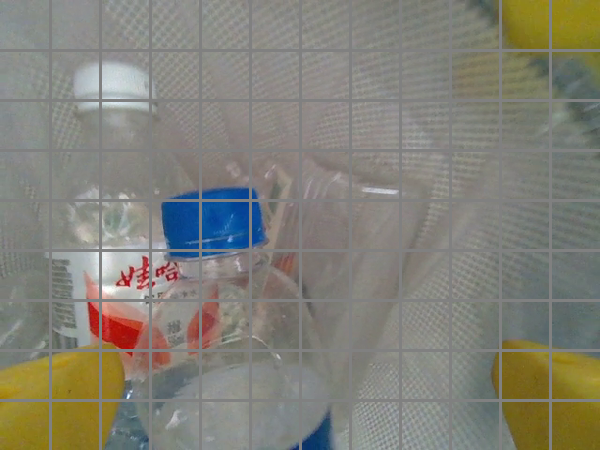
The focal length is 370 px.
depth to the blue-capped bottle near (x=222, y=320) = 106mm
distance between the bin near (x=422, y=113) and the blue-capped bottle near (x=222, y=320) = 108mm
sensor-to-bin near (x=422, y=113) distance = 145mm
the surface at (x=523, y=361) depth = 82mm
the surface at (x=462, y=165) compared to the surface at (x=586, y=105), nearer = The surface at (x=586, y=105)
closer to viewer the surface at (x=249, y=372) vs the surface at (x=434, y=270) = The surface at (x=249, y=372)
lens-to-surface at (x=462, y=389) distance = 158mm
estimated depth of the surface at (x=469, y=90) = 130mm
